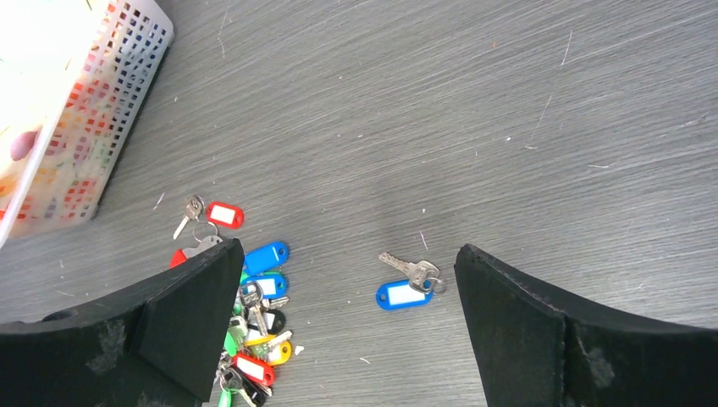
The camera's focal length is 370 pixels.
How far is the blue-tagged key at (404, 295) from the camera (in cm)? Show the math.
Real span ≈ 2.2 cm
Edge pixels: (402, 280), (406, 306)
Span in pixels = √((406 − 402)² + (306 − 280)²) = 26 px
Distance from the camera = focal length × real span ÷ span in pixels = 370 × 2.2 ÷ 26 = 31.3 cm
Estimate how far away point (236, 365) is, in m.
0.34
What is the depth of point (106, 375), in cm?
7.0
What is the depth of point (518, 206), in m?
0.28
